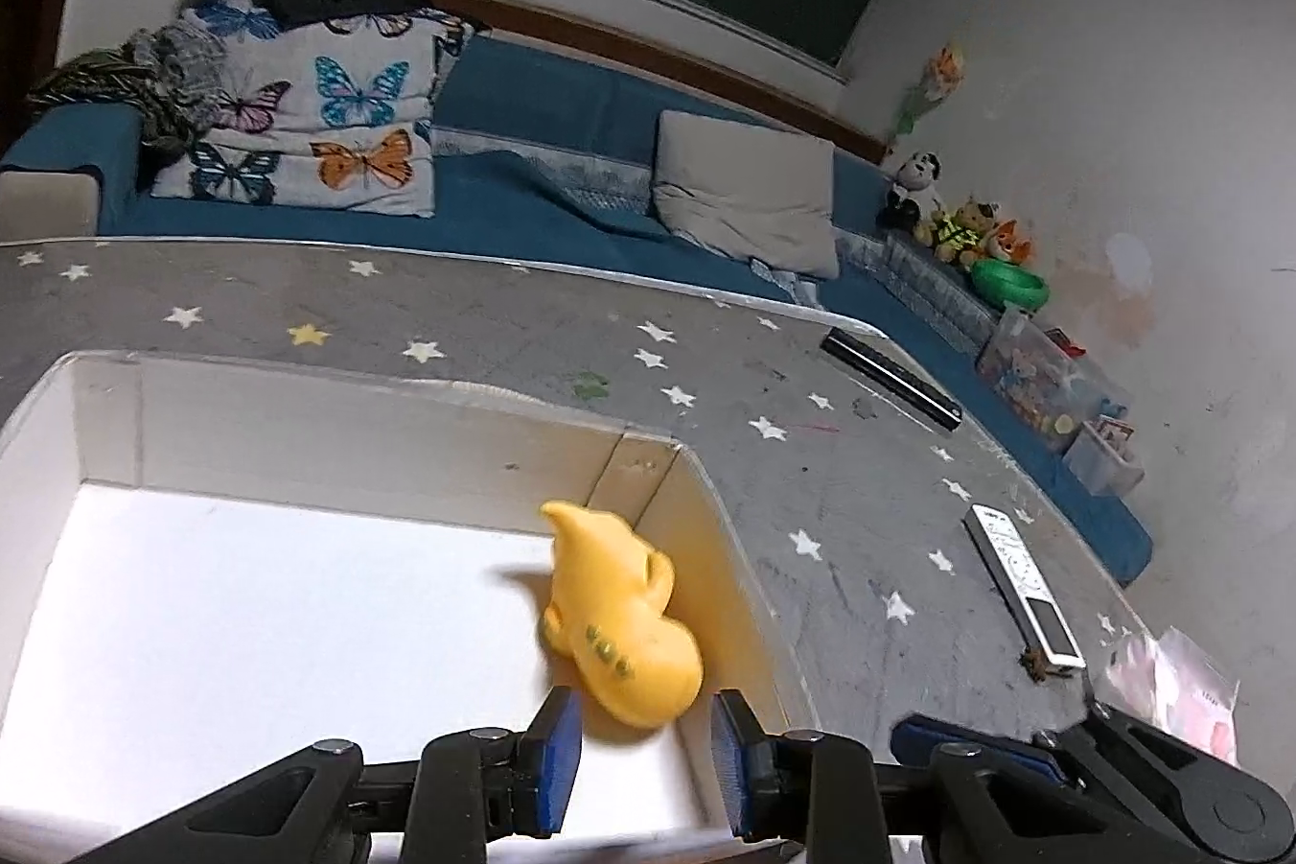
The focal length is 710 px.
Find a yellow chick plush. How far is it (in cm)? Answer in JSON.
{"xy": [639, 661], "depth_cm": 25.1}
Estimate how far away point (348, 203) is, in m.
1.244
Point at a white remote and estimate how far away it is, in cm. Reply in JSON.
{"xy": [1054, 652], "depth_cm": 43.0}
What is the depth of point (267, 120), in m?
1.114
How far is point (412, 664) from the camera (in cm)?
26.2
